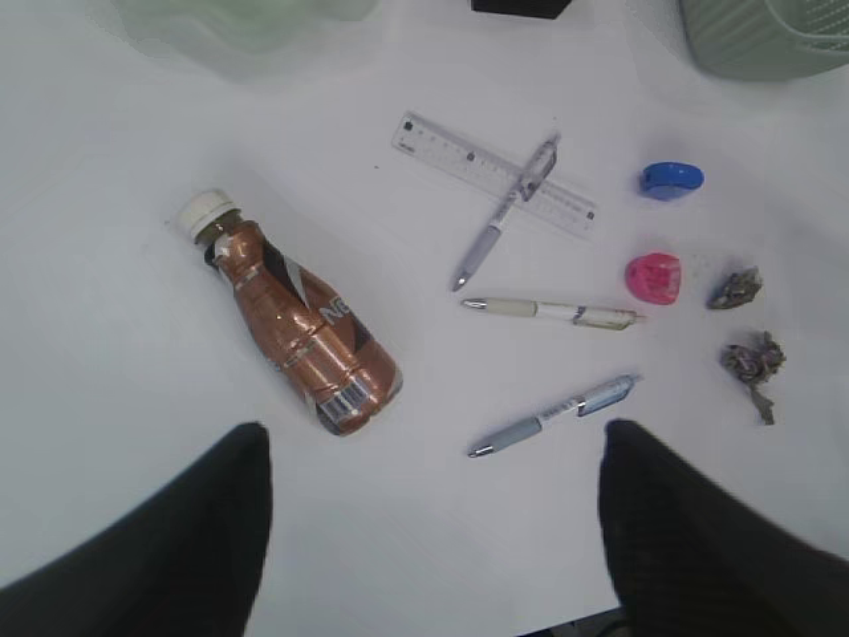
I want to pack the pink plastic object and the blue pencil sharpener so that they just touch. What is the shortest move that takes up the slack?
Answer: 4.7 centimeters.
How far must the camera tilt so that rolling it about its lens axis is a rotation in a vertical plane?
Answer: 72°.
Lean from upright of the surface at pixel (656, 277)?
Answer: 80°.
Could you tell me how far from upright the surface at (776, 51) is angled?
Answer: 9°.
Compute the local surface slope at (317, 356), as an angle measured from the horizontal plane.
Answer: 18°.
